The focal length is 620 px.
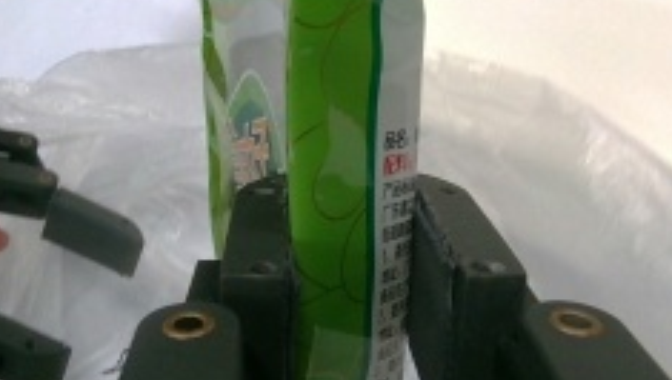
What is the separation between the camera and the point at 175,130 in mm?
317

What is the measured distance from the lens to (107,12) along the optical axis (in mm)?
402

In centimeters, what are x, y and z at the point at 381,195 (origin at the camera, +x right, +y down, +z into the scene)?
(0.6, 0.1, 8.3)

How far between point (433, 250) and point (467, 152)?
0.581 ft

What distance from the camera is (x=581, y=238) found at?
0.222 m

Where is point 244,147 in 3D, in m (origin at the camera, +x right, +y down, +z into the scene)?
(-0.019, -0.009, 0.129)

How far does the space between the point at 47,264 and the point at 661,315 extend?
269 mm

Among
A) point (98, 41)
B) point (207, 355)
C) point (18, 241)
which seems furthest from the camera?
point (98, 41)

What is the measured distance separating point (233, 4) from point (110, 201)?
224 millimetres

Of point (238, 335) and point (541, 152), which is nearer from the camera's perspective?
point (238, 335)

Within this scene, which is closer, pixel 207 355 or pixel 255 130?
pixel 207 355

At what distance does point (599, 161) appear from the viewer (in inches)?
9.21

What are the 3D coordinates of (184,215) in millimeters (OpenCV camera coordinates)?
(-73, 12, 295)

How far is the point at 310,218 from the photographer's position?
82 mm

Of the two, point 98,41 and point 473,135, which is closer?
point 473,135

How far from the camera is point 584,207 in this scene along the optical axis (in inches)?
8.94

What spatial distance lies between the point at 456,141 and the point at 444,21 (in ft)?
0.226

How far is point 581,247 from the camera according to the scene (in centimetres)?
22.1

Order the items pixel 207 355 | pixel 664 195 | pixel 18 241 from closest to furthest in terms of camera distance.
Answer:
pixel 207 355, pixel 664 195, pixel 18 241

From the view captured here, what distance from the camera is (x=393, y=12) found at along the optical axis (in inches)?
2.99

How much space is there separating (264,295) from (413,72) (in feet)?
0.111

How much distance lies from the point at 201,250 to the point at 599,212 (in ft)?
0.544

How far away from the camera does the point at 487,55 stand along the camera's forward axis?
27.7 cm
